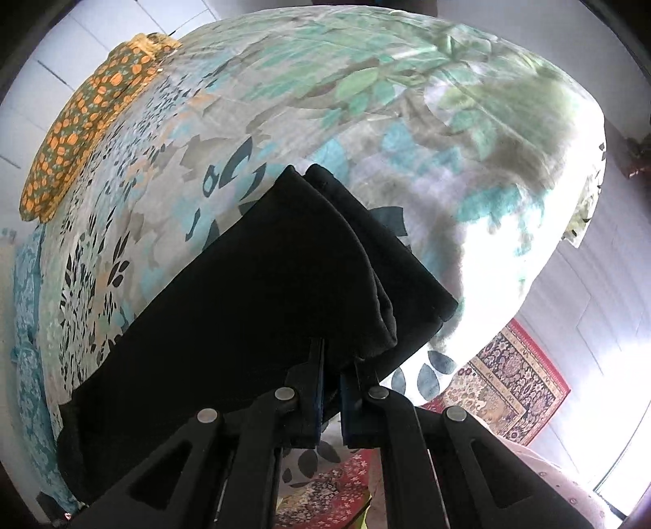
How far into the scene is the red rug at column 505, row 385, counting from the camera?
=> 43.7 centimeters
Can you measure the red rug at column 505, row 385 to the pants at column 252, row 292?
=> 59.8 centimeters
Say the depth of the pants at column 252, row 292.
=> 13.6 centimeters
Give me the range from the camera to the point at column 183, row 330.
=> 14.5 centimeters
checking depth order, the point at column 405, row 271 or the point at column 167, row 133 nearer the camera?
=> the point at column 405, row 271
How far does the camera sit from the point at column 247, row 239?
=> 14.4 centimeters
